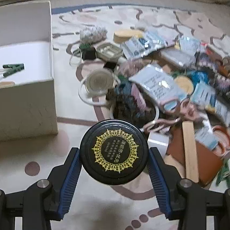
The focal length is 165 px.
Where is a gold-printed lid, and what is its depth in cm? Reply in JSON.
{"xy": [113, 152], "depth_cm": 11.0}
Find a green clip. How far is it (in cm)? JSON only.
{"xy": [14, 68], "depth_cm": 30.4}
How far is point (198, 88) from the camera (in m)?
0.298
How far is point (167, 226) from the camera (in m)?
0.171
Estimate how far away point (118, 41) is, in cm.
40.9
